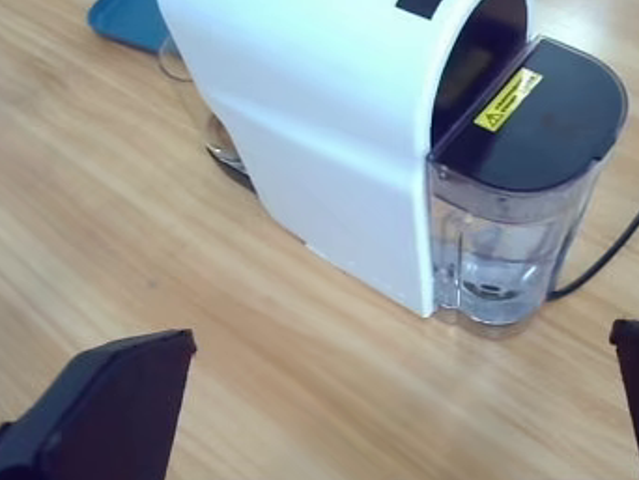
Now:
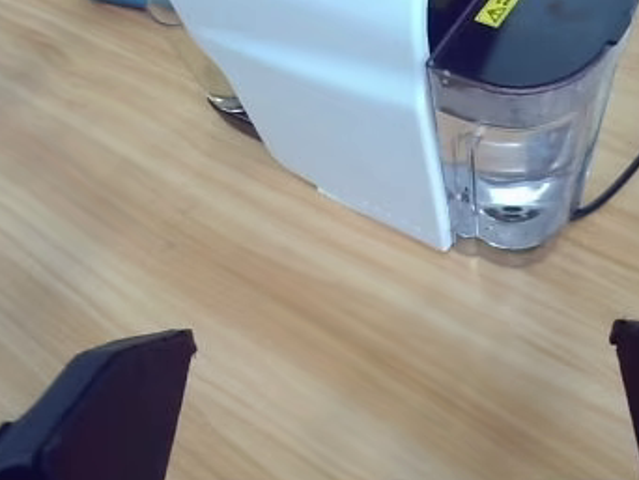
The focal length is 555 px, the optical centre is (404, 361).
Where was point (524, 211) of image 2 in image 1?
[502, 291]
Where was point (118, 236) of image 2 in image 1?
[101, 270]
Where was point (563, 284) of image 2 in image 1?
[535, 361]
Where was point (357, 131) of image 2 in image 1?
[353, 202]
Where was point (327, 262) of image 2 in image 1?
[310, 317]
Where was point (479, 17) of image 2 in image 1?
[478, 120]
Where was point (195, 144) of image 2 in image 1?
[188, 188]
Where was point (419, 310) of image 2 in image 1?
[395, 374]
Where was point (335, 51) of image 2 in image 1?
[340, 131]
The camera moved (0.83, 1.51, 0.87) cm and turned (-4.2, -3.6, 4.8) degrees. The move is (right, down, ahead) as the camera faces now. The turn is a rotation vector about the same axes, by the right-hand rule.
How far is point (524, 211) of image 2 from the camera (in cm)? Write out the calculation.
In image 1: (502, 291)
Lens distortion: small
With the camera's turn undone = (502, 291) rotated by (4.2, 3.6, -4.8) degrees = (532, 238)
Shift in y = 238 - 211 = 27 px
Pixels from centre = 238 - 361 = -123 px
Depth = (focal length * move down - pixels from centre * move ahead) / shift = (555 * 1.51 - (-123) * 0.87) / 27 = (838.05 - (-107.01)) / 27 = 945.06 / 27 = 35.0 cm
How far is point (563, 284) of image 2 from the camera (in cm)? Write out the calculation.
In image 1: (535, 361)
Lens distortion: small
With the camera's turn undone = (535, 361) rotated by (4.2, 3.6, -4.8) degrees = (571, 307)
Shift in y = 307 - 284 = 23 px
Pixels from centre = 307 - 361 = -54 px
Depth = (focal length * move down - pixels from centre * move ahead) / shift = (555 * 1.51 - (-54) * 0.87) / 23 = (838.05 - (-46.98)) / 23 = 885.03 / 23 = 38.5 cm
